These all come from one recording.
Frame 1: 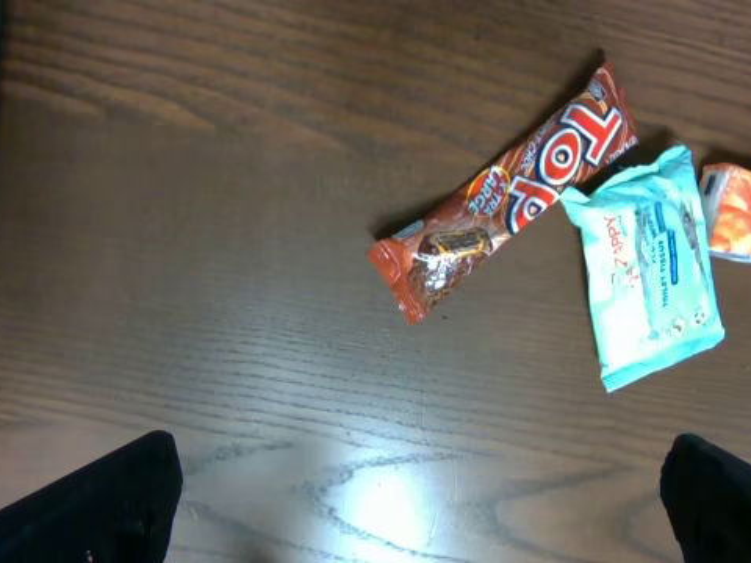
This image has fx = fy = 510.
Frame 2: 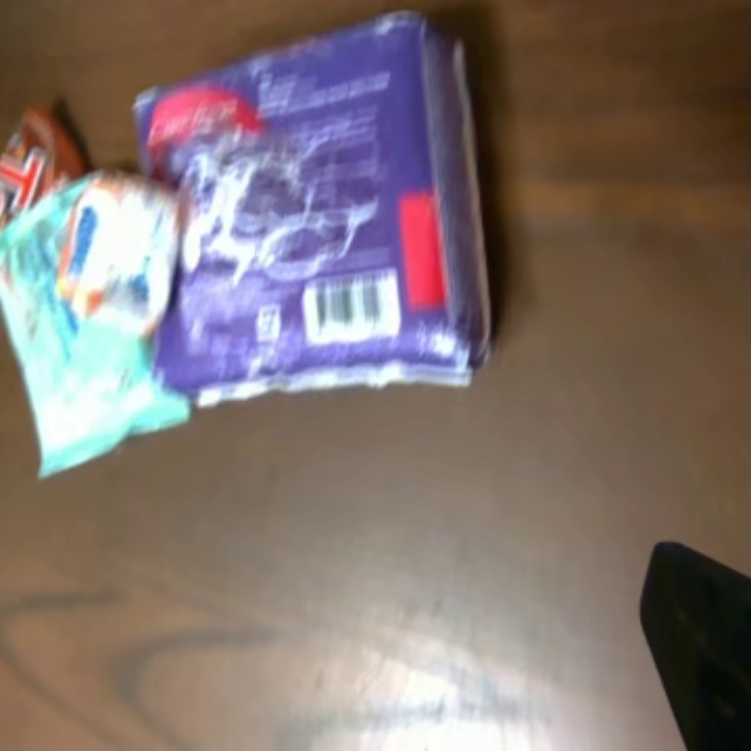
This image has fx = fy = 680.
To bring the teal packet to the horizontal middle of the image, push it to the right.
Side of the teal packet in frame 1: right.
